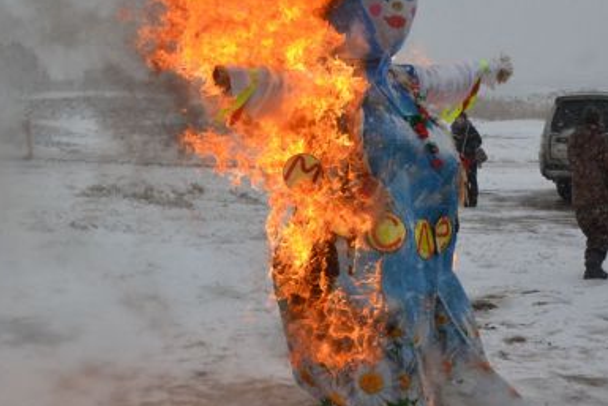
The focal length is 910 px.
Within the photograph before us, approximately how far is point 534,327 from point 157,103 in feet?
11.1

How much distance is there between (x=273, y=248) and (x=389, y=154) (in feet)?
2.48

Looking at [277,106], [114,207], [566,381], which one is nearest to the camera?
[277,106]

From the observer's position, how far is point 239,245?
34.2 feet

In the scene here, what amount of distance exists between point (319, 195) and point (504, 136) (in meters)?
27.2

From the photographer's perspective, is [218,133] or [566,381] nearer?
[218,133]

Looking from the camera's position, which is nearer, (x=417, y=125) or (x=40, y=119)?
(x=417, y=125)

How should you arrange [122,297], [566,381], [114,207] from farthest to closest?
[114,207], [122,297], [566,381]

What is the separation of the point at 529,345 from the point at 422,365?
2.29 m

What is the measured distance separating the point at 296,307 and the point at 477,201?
37.7 feet

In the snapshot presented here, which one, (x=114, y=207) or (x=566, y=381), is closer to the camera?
(x=566, y=381)

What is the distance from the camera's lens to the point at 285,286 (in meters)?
4.50

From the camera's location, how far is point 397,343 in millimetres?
4310

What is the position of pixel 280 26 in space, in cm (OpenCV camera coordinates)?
(-11, -84, 432)

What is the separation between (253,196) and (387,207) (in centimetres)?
1000

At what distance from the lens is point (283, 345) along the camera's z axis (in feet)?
21.8

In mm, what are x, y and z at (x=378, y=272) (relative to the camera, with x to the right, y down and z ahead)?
(347, 323, 4299)

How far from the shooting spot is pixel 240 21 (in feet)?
14.2

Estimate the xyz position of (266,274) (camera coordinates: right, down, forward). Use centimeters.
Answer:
(-37, 69, 907)

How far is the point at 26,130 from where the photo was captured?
1914cm

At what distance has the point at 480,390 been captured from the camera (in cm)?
469

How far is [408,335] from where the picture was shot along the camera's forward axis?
432 cm

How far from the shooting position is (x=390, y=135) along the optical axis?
4.42 metres
